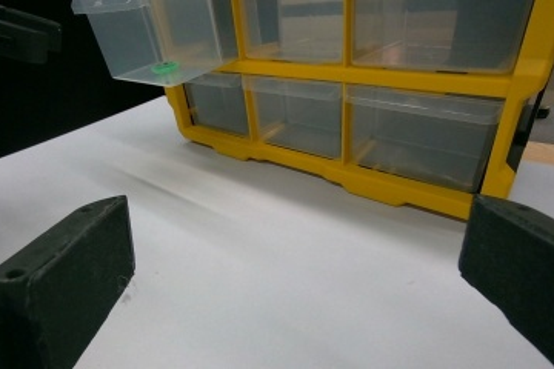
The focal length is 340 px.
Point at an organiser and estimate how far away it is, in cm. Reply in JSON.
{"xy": [165, 39], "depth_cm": 30.1}
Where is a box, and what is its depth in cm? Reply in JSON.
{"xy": [423, 134], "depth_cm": 27.5}
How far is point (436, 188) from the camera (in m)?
0.283
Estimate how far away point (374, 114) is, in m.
0.293
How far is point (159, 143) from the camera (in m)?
0.497
